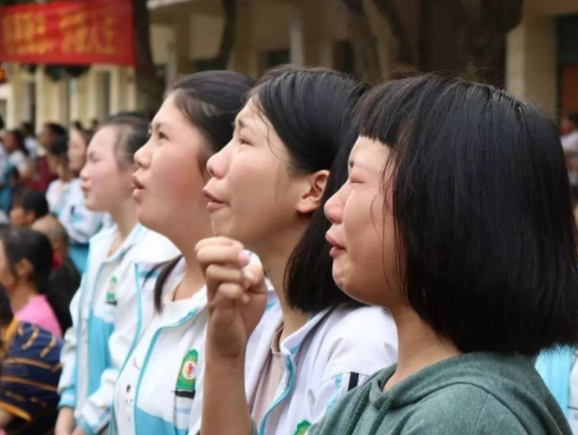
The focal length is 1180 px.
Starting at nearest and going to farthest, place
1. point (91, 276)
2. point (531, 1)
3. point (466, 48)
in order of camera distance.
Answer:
point (91, 276)
point (466, 48)
point (531, 1)

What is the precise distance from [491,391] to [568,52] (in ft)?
34.2

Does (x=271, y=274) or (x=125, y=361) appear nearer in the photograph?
(x=271, y=274)

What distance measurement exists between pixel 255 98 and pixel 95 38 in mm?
10161

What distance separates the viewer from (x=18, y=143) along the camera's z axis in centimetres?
1597

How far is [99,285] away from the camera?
4198 mm

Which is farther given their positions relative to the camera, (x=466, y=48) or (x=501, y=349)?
(x=466, y=48)

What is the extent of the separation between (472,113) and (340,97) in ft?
2.78

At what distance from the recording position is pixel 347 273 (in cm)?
177

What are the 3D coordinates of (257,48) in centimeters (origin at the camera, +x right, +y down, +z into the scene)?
(-46, -248, 1728)

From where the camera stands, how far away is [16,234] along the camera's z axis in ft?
19.1

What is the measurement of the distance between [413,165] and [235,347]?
0.41 metres

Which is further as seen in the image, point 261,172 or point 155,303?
point 155,303

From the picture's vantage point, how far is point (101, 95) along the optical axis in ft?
82.5

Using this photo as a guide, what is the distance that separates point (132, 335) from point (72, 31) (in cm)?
965

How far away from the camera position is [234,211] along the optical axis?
2501 millimetres

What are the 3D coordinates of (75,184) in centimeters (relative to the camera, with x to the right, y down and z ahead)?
(-169, -26, 932)

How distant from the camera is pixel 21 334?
4350 millimetres

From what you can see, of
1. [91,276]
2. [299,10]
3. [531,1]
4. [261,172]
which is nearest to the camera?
[261,172]

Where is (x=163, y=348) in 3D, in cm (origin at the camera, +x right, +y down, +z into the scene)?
(-31, 33, 296)

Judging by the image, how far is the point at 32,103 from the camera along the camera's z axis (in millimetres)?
31061

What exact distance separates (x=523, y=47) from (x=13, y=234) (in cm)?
698

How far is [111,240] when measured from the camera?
467cm
